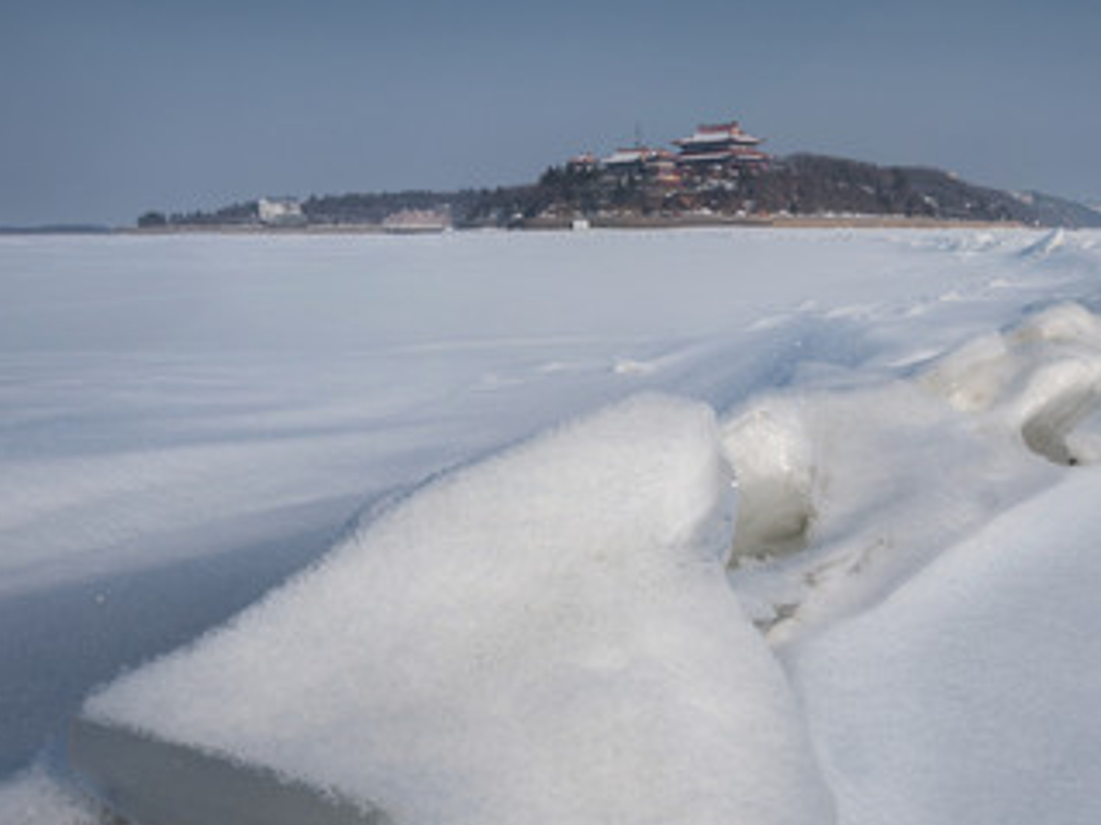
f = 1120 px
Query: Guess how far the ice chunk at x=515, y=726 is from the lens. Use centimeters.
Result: 134.7
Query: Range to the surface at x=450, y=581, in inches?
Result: 58.6
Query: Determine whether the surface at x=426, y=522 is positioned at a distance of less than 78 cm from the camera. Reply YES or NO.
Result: NO
